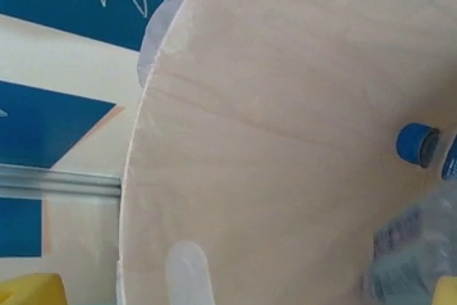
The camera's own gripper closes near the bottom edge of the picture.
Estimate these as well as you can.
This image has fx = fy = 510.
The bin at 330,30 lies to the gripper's right.
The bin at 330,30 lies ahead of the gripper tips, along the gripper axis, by 22.3 cm.
